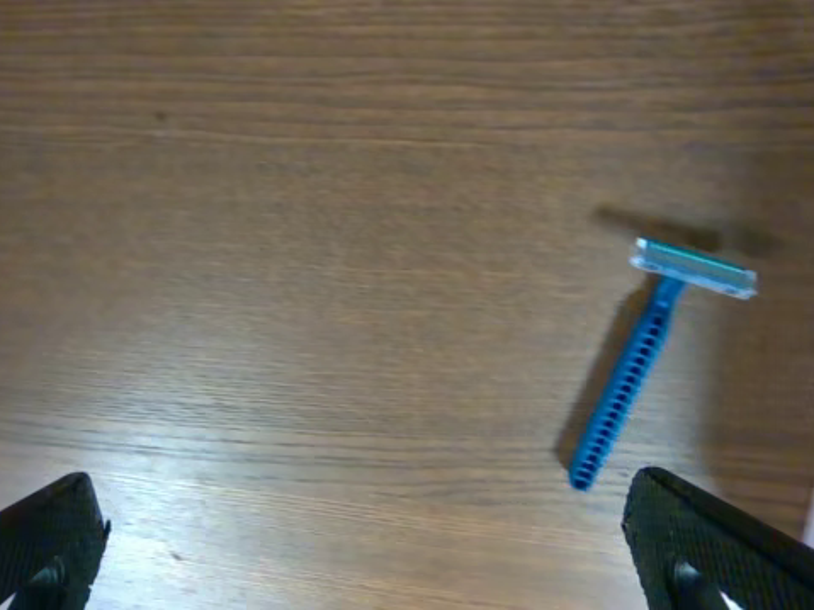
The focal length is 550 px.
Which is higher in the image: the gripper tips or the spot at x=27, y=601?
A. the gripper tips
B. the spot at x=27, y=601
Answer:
A. the gripper tips
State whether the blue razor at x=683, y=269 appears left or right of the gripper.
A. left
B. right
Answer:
B. right
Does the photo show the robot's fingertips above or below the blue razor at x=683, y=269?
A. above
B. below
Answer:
B. below
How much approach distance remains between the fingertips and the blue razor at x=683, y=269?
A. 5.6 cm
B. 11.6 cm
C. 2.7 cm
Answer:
B. 11.6 cm
